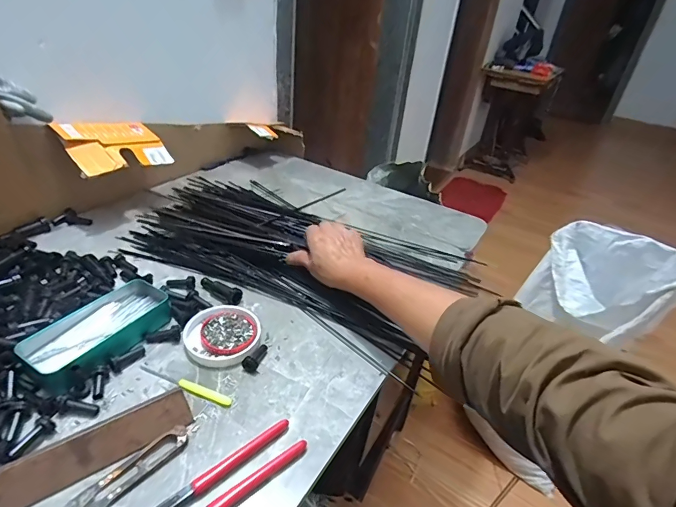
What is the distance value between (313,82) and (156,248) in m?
1.62

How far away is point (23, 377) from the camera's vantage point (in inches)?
16.25

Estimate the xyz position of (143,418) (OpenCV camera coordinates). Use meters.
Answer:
(-0.184, 0.157, 0.377)

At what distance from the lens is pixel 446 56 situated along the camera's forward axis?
99.41 inches

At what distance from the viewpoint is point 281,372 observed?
1.530ft

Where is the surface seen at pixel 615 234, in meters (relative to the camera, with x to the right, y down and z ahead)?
(0.737, -0.050, 1.075)

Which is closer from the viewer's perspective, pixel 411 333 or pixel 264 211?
pixel 411 333

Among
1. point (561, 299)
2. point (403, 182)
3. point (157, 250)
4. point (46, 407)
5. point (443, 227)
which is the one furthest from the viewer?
point (403, 182)

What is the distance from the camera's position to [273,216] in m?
0.71

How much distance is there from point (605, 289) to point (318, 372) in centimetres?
100.3

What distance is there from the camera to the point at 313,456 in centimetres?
38.8

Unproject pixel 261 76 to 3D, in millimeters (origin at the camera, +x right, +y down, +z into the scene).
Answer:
(-197, -453, 1025)

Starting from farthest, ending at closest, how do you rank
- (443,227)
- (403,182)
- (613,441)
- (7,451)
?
(403,182), (443,227), (7,451), (613,441)

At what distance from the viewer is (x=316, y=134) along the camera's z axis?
2.17m

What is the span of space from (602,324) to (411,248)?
2.175 ft

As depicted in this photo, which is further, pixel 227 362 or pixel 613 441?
pixel 227 362

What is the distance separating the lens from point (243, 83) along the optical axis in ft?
3.32

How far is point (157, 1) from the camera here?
0.86 metres

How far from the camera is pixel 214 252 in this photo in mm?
630

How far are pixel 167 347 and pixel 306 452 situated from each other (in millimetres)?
211

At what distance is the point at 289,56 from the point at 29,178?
70.2cm

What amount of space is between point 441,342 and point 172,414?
26.8 cm

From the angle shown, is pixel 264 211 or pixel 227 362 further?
pixel 264 211
